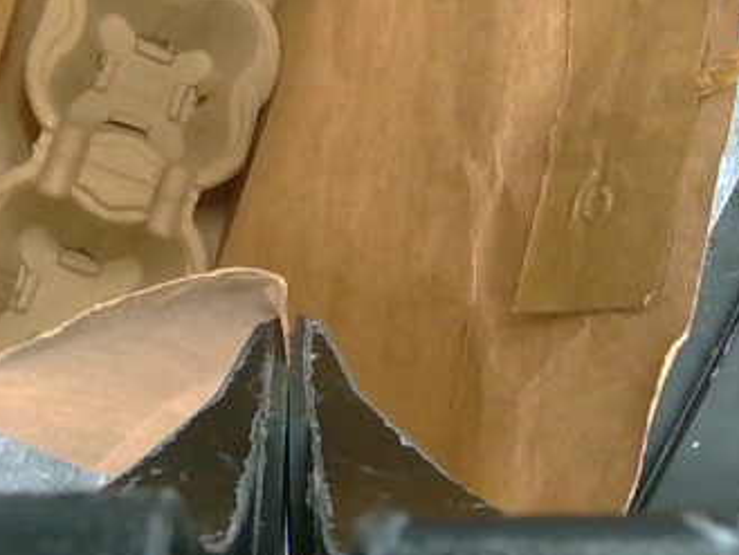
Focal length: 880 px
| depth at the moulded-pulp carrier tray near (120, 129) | 374 millimetres |
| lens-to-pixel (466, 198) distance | 208 millimetres |
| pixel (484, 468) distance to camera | 180 millimetres |
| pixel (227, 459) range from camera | 88 millimetres |
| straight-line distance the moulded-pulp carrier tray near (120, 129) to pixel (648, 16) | 262 millimetres |
